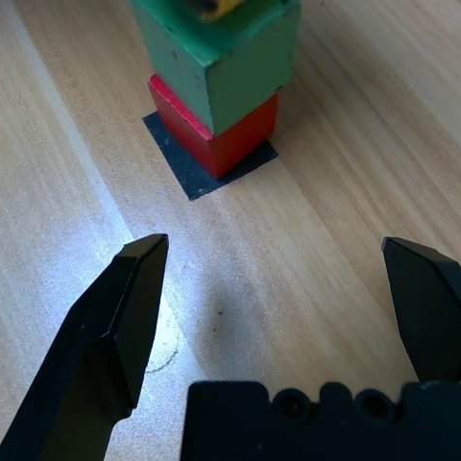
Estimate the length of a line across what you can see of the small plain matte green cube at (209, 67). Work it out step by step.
True span ≈ 5.3 cm
Edge pixels: (155, 67), (292, 67)
Span in the image = 292 − 155 = 137 px
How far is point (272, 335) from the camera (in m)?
0.17
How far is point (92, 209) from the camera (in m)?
0.18
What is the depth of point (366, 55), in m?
0.21
